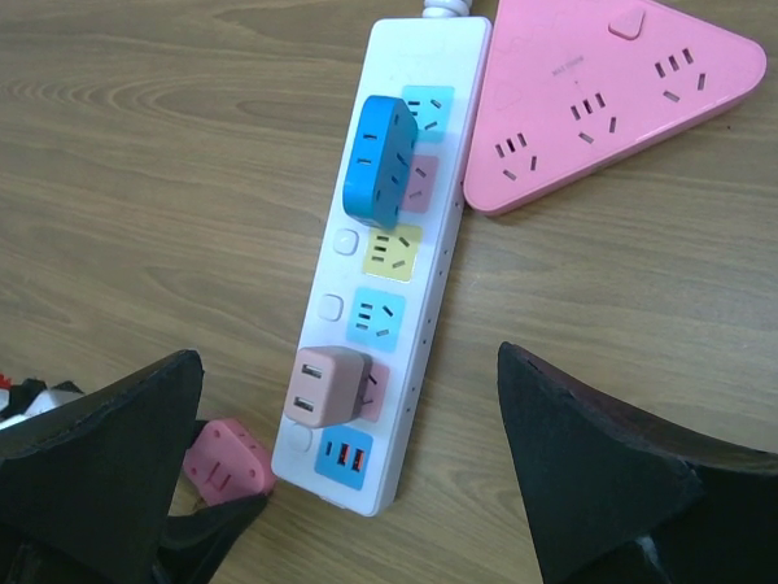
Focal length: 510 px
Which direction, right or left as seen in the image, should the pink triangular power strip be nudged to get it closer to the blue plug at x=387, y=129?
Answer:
Left
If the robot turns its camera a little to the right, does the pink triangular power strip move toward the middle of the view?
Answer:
Yes
